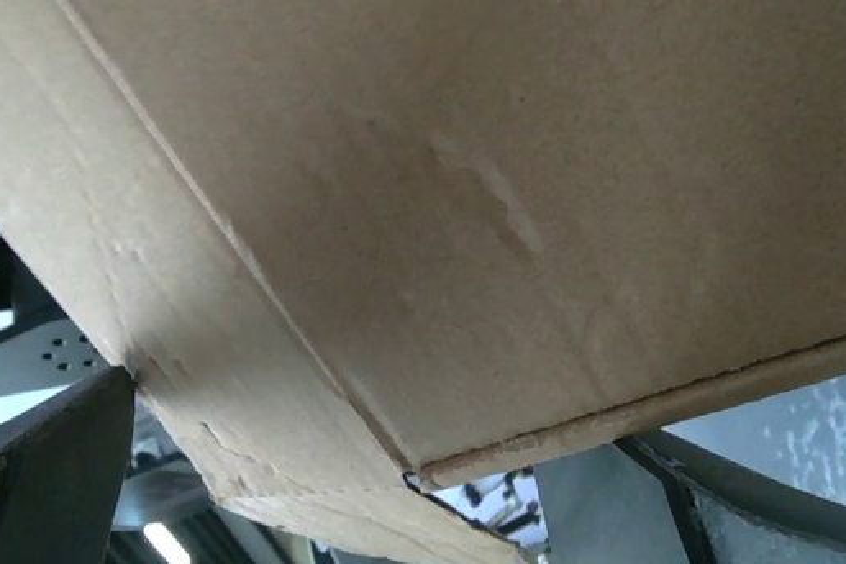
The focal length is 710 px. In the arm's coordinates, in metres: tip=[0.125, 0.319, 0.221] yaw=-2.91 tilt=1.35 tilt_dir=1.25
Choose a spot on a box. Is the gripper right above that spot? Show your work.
Box: pixel (489, 169)
Where the gripper would land: (329, 377)
Error right in the image ≈ -0.038 m, after correcting for the viewing angle (in raw pixels, the point is right of the landing spot)
Error up in the image ≈ 0.054 m
Image right, in the arm's axes = (cos(yaw), sin(yaw)) = (cos(-2.91), sin(-2.91)) = (-0.973, -0.230)
Image up, in the arm's axes = (-sin(yaw), cos(yaw)) = (0.230, -0.973)
Move = error right · image right + error up · image up = -0.038 · (-0.973, -0.230) + 0.054 · (0.230, -0.973) = (0.049, -0.044) m
Target = tip + move = (0.125, 0.319) + (0.049, -0.044) = (0.174, 0.275) m
Distance to move = √(0.049² + (-0.044)²) = 0.066 m
Lined up (within 0.02 m)? 0.066 ≥ 0.02, so no
